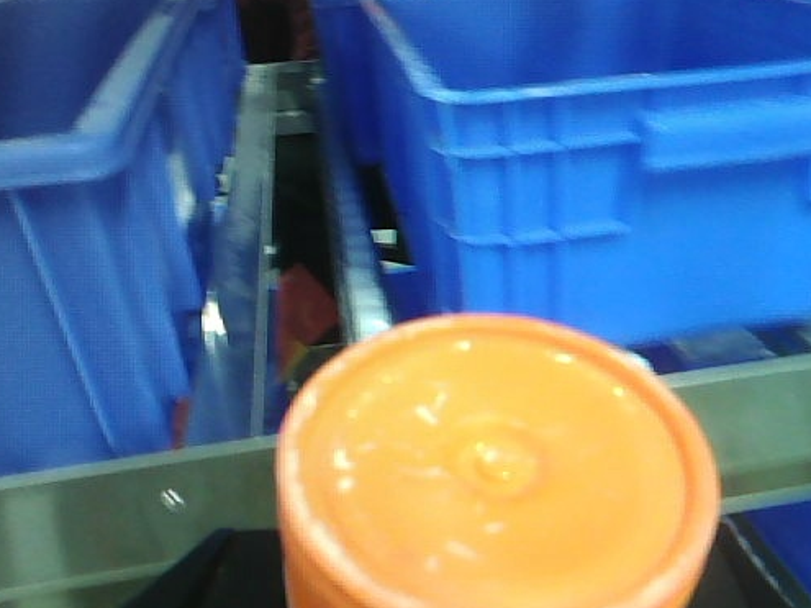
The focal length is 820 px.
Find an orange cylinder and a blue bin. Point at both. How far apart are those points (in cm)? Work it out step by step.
Orange cylinder: pixel (500, 499), depth ≈ 8.5 cm
Blue bin: pixel (634, 166), depth ≈ 42.6 cm
Difference in the image plane ≈ 14.0 cm
Depth difference = 42.6 − 8.5 = 34.1 cm
Distance = √(difference in the image plane² + depth difference²) = √(14.0² + 34.1²) = 36.9 cm
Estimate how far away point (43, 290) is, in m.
0.359
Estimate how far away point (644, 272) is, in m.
0.466
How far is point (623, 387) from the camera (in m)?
0.096
